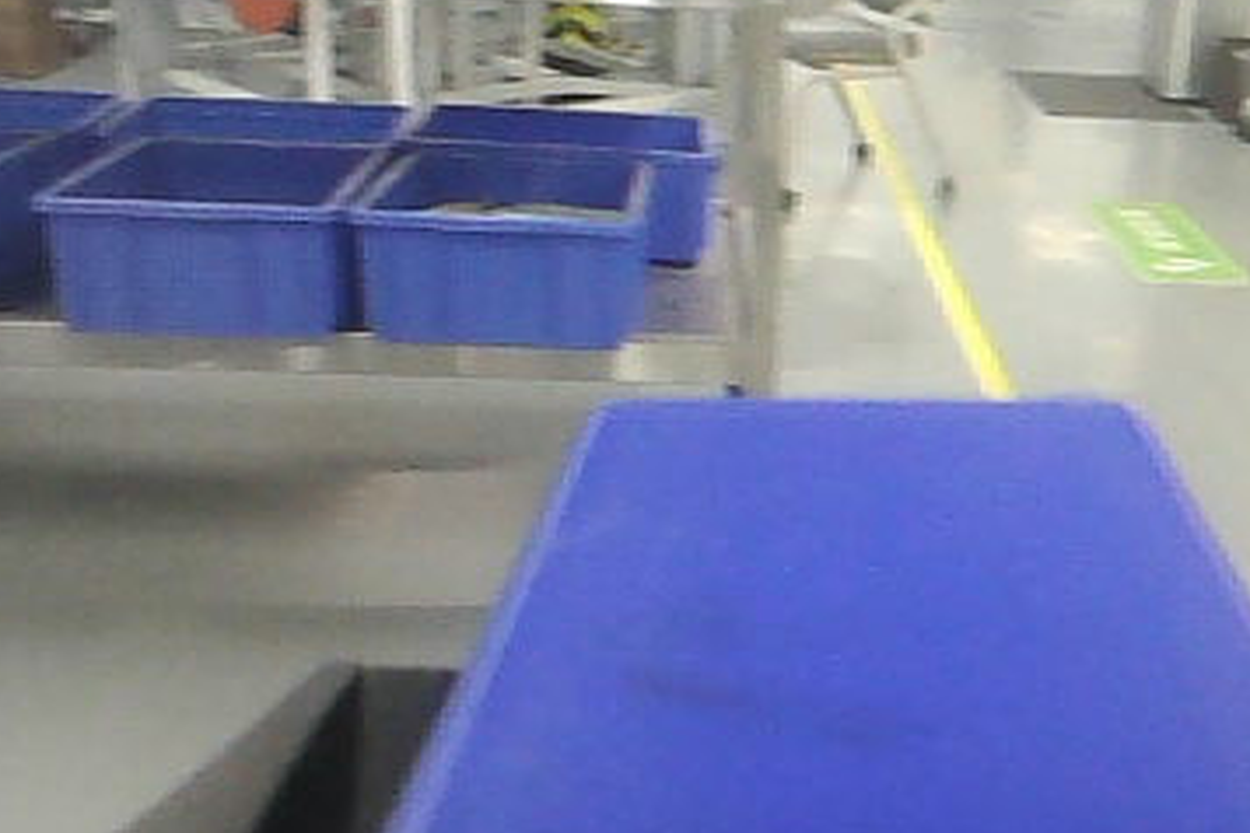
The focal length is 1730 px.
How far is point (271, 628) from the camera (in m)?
2.226
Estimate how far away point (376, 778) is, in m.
0.099
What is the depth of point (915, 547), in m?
0.098
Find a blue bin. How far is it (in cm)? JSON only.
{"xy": [544, 267], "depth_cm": 165.2}
